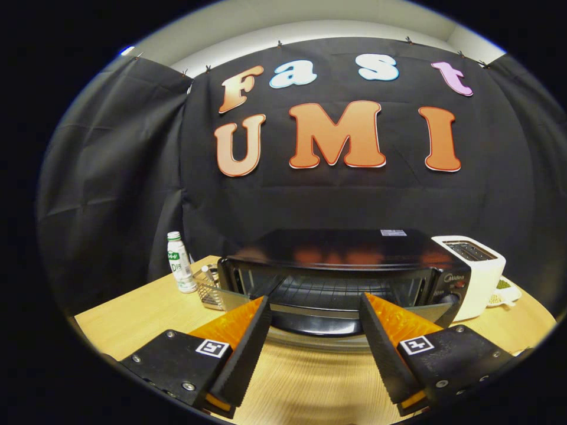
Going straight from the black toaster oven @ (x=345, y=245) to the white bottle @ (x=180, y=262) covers 382 mm.
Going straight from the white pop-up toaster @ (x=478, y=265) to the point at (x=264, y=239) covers 363 mm.
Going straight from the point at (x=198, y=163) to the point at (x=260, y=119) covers 390 mm.
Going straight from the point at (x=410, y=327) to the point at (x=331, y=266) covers 120 mm.
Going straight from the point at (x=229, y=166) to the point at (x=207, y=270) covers 607 mm.
